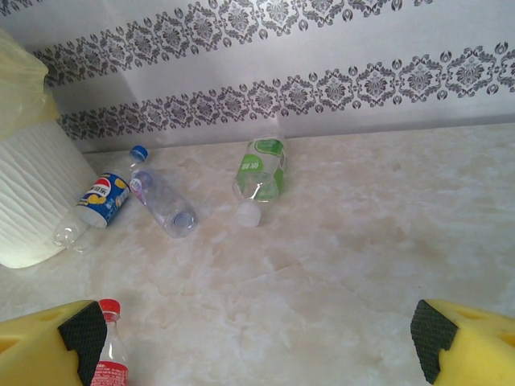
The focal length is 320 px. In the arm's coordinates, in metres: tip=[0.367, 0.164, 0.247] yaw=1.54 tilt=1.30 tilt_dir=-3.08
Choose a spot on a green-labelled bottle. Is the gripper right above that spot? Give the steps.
Green-labelled bottle: at (261, 169)
Going straight down, the gripper lands: below the picture
Gap right in the picture: about -0.048 m
Gap up in the picture: about 0.301 m
Picture right, in the arm's axes = (cos(yaw), sin(yaw)) = (cos(1.54), sin(1.54)) = (0.031, 1.000)
Picture up, in the arm's axes = (-sin(yaw), cos(yaw)) = (-1.000, 0.031)
Move = gap right * picture right + gap up * picture up = -0.048 * (0.031, 1.000) + 0.301 * (-1.000, 0.031) = (-0.302, -0.039) m
Target = tip + move = (0.367, 0.164) + (-0.302, -0.039) = (0.065, 0.125) m
Distance to move = sqrt((-0.302)^2 + (-0.039)^2) = 0.305 m
Lined up (within 0.02 m)? 0.305 >= 0.02, so no
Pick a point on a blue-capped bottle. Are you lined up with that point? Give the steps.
Blue-capped bottle: at (161, 201)
Going straight down, the gripper lands: below the picture
Gap right in the picture: about -0.207 m
Gap up in the picture: about 0.298 m
Picture right, in the arm's axes = (cos(yaw), sin(yaw)) = (cos(1.54), sin(1.54)) = (0.031, 1.000)
Picture up, in the arm's axes = (-sin(yaw), cos(yaw)) = (-1.000, 0.031)
Move = gap right * picture right + gap up * picture up = -0.207 * (0.031, 1.000) + 0.298 * (-1.000, 0.031) = (-0.304, -0.198) m
Target = tip + move = (0.367, 0.164) + (-0.304, -0.198) = (0.063, -0.034) m
Distance to move = sqrt((-0.304)^2 + (-0.198)^2) = 0.363 m
Lined up (within 0.02 m)? 0.363 >= 0.02, so no
